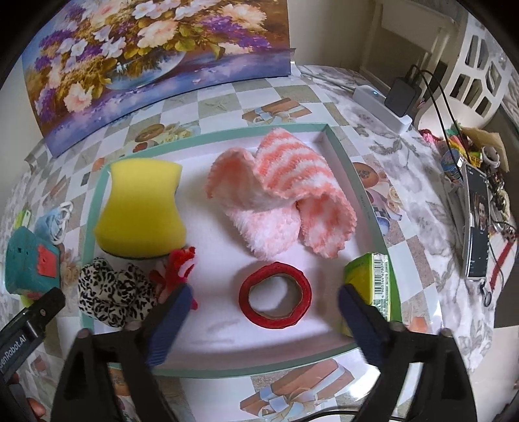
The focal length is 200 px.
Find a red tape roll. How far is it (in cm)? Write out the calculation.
Position in the image: (278, 268)
Opposite edges: (246, 317), (305, 277)
Span in the image = sqrt((305 - 246)^2 + (317 - 277)^2) = 71 px
Actual span: about 5.5 cm
Depth = focal length * actual span / span in the image = 200 * 5.5 / 71 = 15.5 cm
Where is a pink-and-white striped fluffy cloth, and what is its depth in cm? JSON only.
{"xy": [271, 189], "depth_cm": 8.5}
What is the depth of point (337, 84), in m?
0.309
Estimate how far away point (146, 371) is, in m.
0.045
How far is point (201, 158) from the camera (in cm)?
21.9
